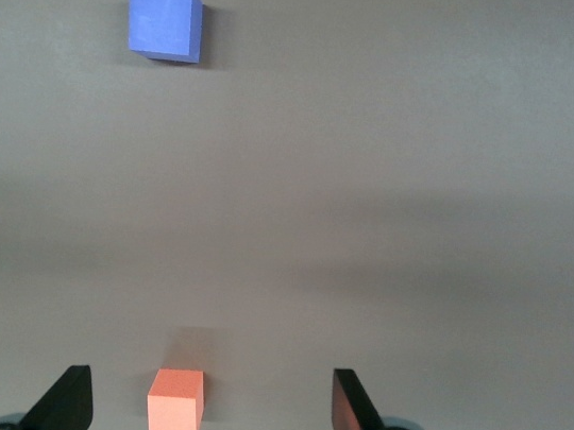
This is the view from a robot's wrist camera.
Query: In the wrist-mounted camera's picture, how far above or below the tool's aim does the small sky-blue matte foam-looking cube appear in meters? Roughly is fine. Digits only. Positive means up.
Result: +0.23
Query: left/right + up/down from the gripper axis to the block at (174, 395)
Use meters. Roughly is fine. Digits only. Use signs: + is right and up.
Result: [-0.07, -0.19]
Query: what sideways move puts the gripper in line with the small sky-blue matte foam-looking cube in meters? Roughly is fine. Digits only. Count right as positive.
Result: -0.06
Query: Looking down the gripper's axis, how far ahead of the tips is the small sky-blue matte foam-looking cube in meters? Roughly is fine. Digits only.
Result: 0.25
